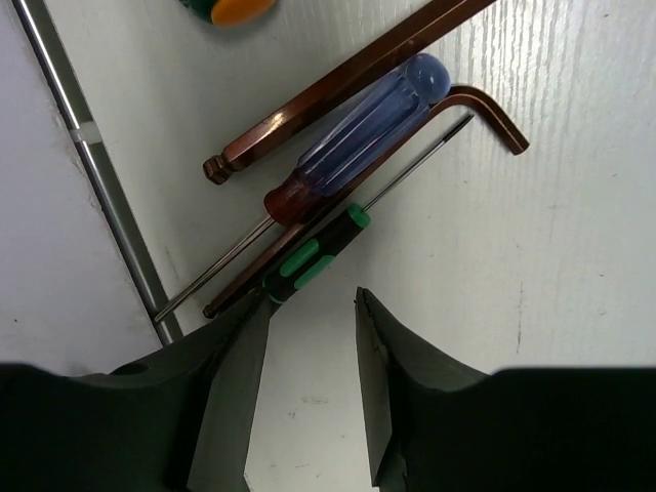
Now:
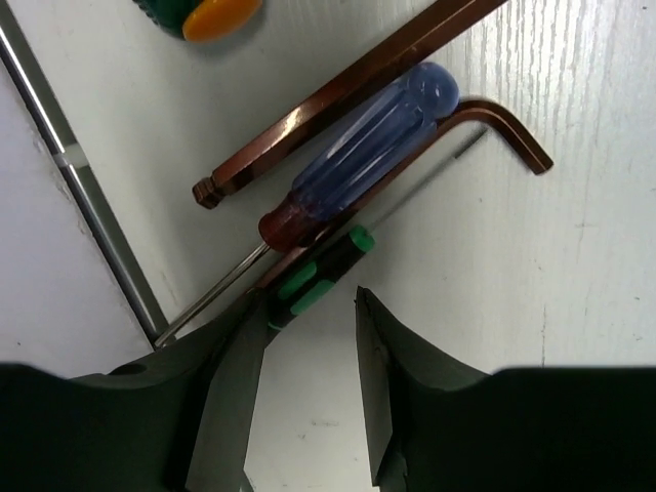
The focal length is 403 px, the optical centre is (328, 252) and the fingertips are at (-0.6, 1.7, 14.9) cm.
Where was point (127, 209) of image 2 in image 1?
[136, 186]
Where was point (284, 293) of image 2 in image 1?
[286, 270]
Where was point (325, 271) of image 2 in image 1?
[326, 245]
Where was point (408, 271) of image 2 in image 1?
[399, 248]
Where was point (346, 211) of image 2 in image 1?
[346, 188]
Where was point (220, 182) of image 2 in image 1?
[231, 158]
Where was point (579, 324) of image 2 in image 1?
[551, 299]
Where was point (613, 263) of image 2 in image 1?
[581, 243]
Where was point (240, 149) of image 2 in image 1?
[251, 127]
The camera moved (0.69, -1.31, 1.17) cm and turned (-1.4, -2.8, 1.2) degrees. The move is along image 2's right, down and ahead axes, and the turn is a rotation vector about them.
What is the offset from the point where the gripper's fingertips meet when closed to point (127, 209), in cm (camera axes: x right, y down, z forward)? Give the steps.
Same point in image 1: (136, 186)
Lens distortion: small
Corrected for the turn = (136, 186) rotated by (1.4, 2.8, -1.2) degrees = (157, 181)
Parallax in x = 157 − 127 = 30 px
Pixels from centre = 157 − 328 = -171 px
Depth = (focal length × move right − pixels from centre × move ahead) / parallax = (403 × 0.69 − (-171) × 1.17) / 30 = (278.07 − (-200.07)) / 30 = 478.14 / 30 = 15.9 cm
Right of the camera = (x − centre x) × depth / focal length = (127 − 328) × 15.9 / 403 = -7.9 cm
Down from the camera = (y − centre y) × depth / focal length = (209 − 252) × 15.9 / 403 = -1.7 cm
From the fingertips = (right, down, depth) − fingertips = (-7.9, -1.7, 15.9) − (-0.6, 1.7, 14.9) = (-7.3, -3.4, 1.0) cm
Would the fingertips close on that exact spot? no
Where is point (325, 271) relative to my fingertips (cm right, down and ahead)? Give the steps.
Same point in image 1: (326, 245)
Lens distortion: small
Corrected for the turn = (326, 245) rotated by (1.4, 2.8, -1.2) degrees = (345, 235)
Parallax in y = 235 − 271 = -36 px
Pixels from centre = 235 − 252 = -17 px
Depth = (focal length × move down − pixels from centre × move ahead) / parallax = (403 × (-1.31) − (-17) × 1.17) / (-36) = (-527.93 − (-19.89)) / (-36) = -508.04 / (-36) = 14.1 cm
Right of the camera = (x − centre x) × depth / focal length = (325 − 328) × 14.1 / 403 = -0.1 cm
Down from the camera = (y − centre y) × depth / focal length = (271 − 252) × 14.1 / 403 = 0.7 cm
From the fingertips = (right, down, depth) − fingertips = (-0.1, 0.7, 14.1) − (-0.6, 1.7, 14.9) = (0.5, -1.0, -0.8) cm
Would the fingertips close on that exact spot? maybe
